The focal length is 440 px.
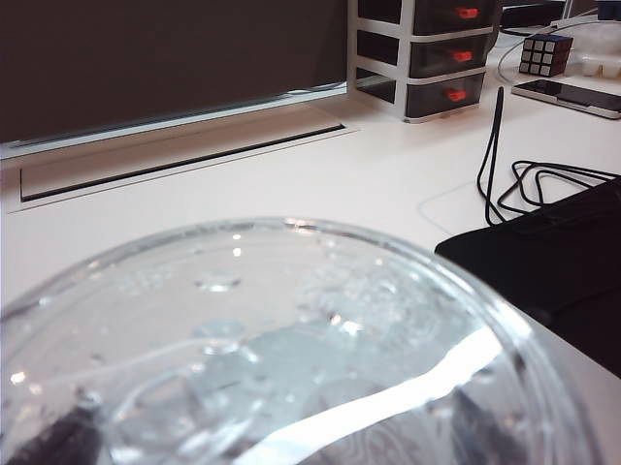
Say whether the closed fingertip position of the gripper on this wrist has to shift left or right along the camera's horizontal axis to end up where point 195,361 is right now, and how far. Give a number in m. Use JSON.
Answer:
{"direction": "left", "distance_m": 0.055}

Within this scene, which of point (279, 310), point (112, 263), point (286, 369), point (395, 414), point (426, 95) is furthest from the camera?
point (426, 95)

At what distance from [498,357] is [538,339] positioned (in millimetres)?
30

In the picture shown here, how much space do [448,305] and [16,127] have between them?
1.679 feet

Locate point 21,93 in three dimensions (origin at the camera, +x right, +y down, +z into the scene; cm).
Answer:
(-32.8, -15.5, 48.7)

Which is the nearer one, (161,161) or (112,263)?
(112,263)

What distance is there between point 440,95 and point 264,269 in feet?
1.31

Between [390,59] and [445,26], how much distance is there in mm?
76

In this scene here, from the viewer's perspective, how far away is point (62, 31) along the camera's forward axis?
0.48m

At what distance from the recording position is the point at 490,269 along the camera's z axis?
1.000 ft

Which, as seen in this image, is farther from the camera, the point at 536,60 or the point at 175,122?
the point at 536,60

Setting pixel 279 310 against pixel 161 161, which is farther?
pixel 161 161

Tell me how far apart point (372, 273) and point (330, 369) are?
0.09m

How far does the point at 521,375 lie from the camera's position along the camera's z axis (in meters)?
0.21

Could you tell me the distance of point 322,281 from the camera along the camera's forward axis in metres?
0.28

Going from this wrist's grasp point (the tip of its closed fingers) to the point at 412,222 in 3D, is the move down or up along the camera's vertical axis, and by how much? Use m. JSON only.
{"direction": "up", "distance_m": 0.047}

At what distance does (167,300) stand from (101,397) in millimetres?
77

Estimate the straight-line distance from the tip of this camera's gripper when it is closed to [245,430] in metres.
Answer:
0.12

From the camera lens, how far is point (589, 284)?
289 millimetres

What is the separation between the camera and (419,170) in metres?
0.46

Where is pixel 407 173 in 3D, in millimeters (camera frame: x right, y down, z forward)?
(91, -61, 452)

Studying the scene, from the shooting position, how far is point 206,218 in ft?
1.26

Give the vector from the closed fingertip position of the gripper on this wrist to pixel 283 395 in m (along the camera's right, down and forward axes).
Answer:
(-0.008, 0.040, 0.117)

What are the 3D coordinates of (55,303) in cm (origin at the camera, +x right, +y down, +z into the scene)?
(-16.3, 4.4, 27.5)

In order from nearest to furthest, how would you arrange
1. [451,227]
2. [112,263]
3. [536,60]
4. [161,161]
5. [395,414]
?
[395,414] → [112,263] → [451,227] → [161,161] → [536,60]

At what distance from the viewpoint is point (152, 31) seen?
0.52m

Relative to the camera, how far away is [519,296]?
279 millimetres
